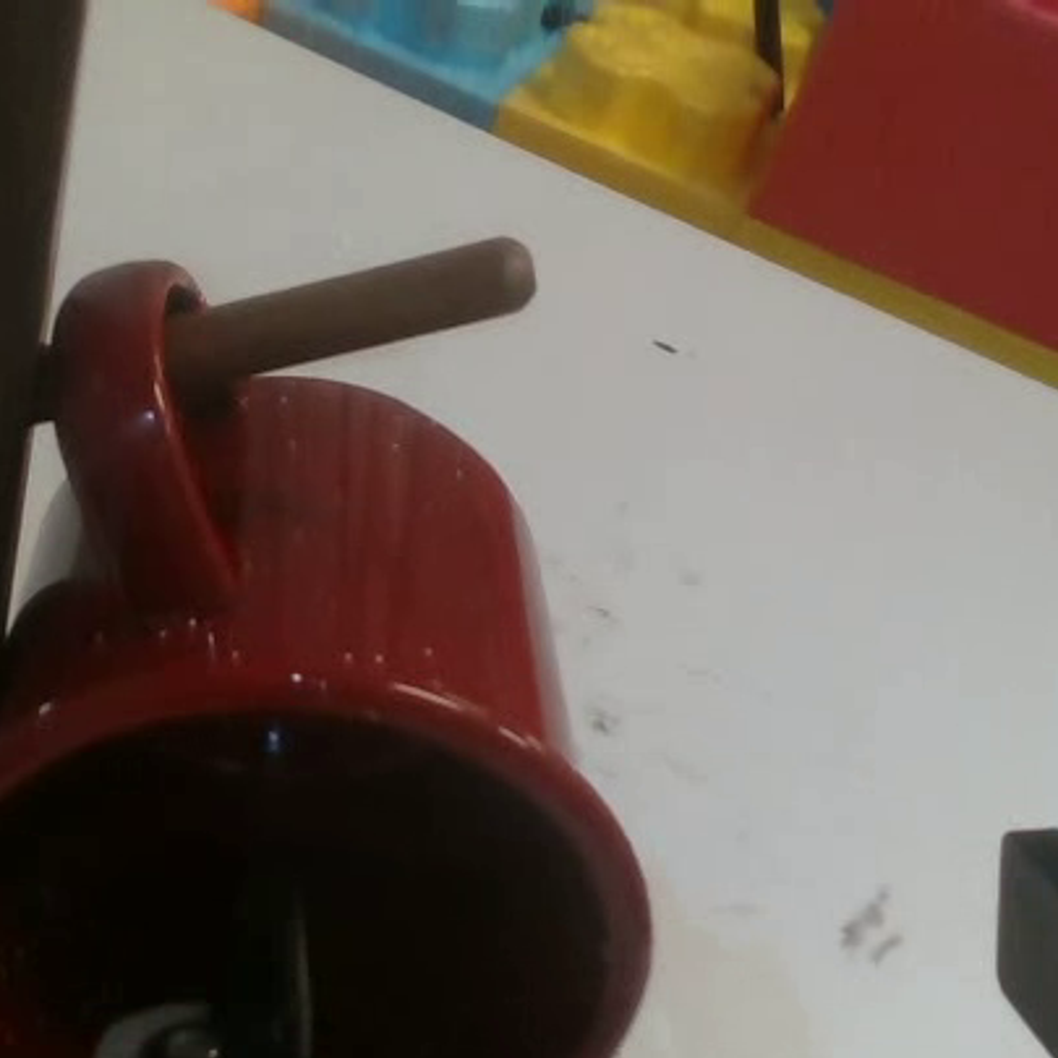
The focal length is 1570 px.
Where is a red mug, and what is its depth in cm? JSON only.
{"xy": [288, 672], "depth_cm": 18.4}
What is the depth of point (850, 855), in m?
0.378
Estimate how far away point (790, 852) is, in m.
0.373
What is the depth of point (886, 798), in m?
0.396
